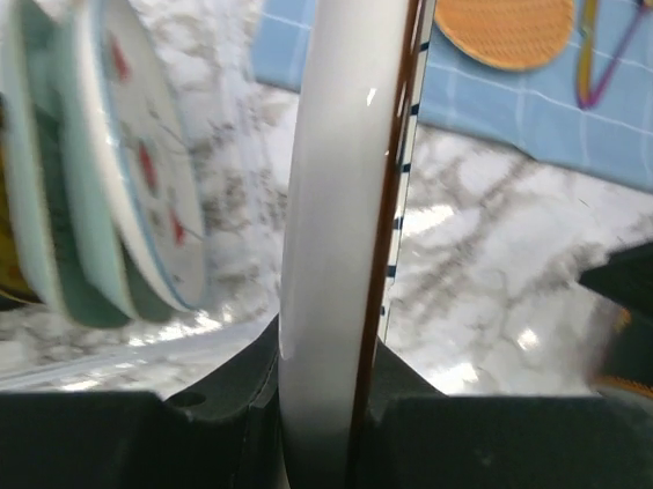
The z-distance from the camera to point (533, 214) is 47.3 cm.
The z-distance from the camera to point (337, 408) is 7.8 cm.
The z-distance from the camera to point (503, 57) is 48.0 cm.
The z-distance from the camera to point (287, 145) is 44.6 cm.
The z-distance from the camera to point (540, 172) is 48.3 cm.
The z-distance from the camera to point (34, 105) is 26.1 cm.
